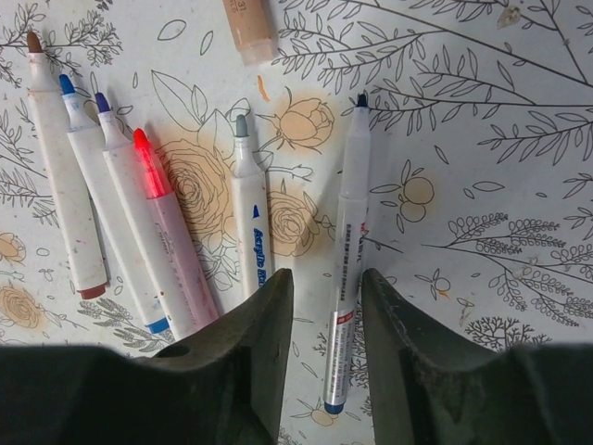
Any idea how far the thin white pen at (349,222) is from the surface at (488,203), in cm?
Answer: approximately 5 centimeters
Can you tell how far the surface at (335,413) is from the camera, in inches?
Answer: approximately 7 inches
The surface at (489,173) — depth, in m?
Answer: approximately 0.12 meters
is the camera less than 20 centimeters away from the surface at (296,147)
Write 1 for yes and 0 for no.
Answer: 1
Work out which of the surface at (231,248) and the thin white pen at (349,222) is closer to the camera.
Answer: the thin white pen at (349,222)
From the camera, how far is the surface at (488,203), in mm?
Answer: approximately 127 millimeters
